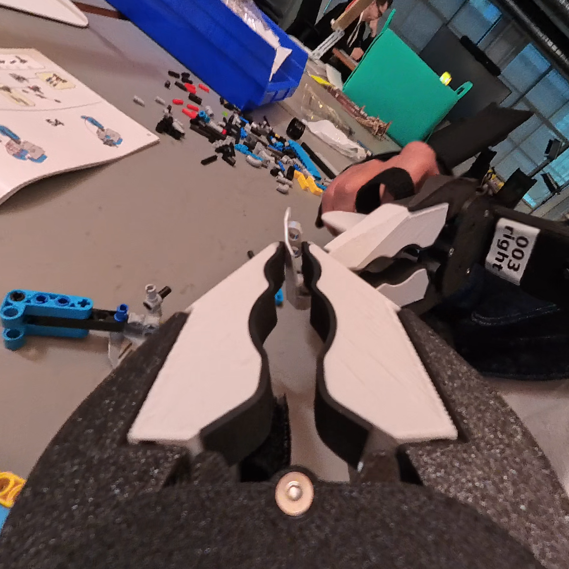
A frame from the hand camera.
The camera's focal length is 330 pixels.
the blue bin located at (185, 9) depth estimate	45.1 centimetres
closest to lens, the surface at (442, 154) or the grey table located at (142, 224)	The grey table located at (142, 224)
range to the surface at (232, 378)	7.6 centimetres
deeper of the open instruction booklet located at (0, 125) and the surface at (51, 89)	The surface at (51, 89)
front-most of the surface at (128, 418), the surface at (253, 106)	The surface at (128, 418)
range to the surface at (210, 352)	8.3 centimetres
